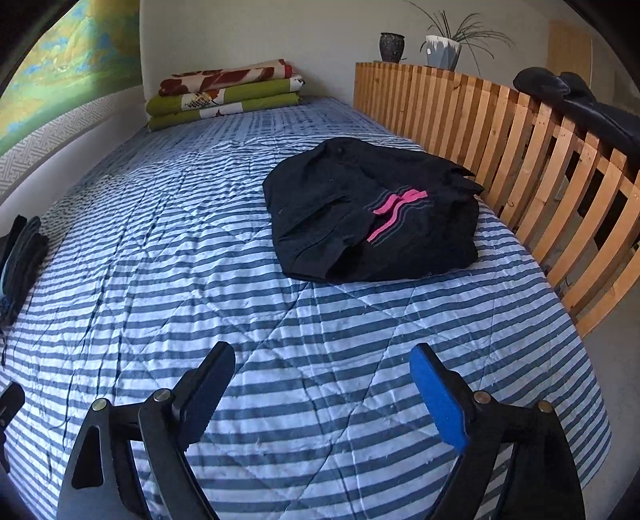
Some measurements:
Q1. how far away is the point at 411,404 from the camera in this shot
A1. Around 7.2 in.

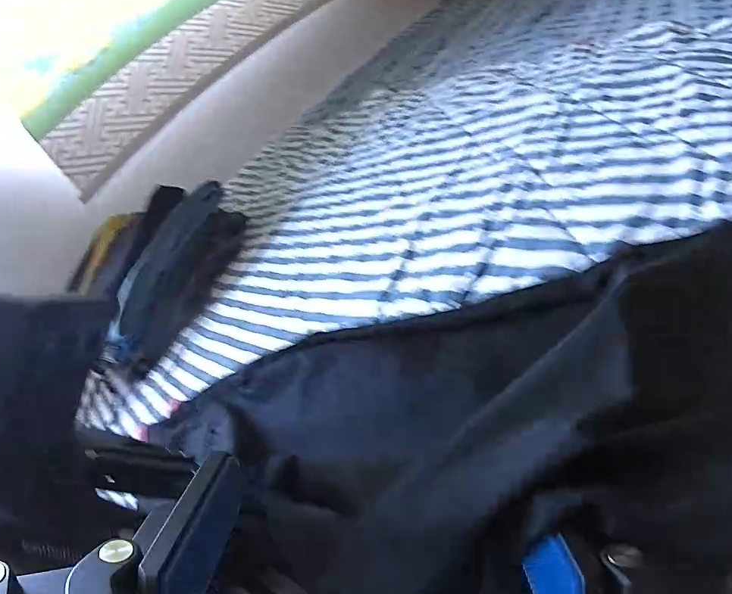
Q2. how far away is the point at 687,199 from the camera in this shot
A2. Around 8.8 in.

